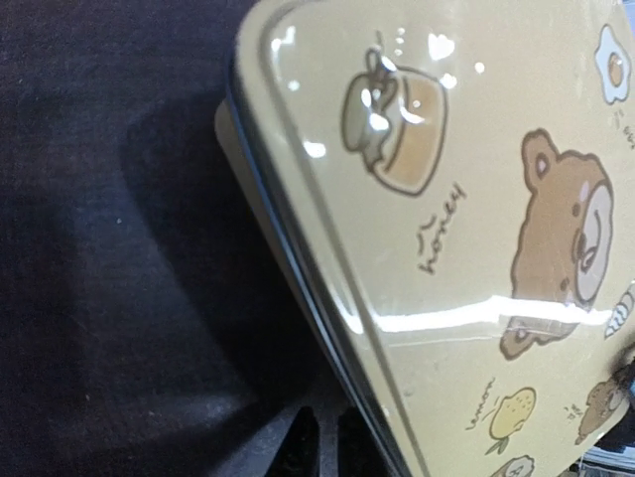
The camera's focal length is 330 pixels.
depth reading for pixel (x=223, y=266):
90 millimetres
Euclidean pixel (x=223, y=266)–pixel (x=186, y=401):
40 millimetres
distance from camera to pixel (x=227, y=440):
88 millimetres
pixel (x=95, y=36) / pixel (x=116, y=218) distance:
52 millimetres
straight-line distance pixel (x=130, y=256) to pixel (x=227, y=440):
61 millimetres
pixel (x=186, y=401) camera range:
81 millimetres
pixel (x=95, y=36) distance from lens:
63 millimetres
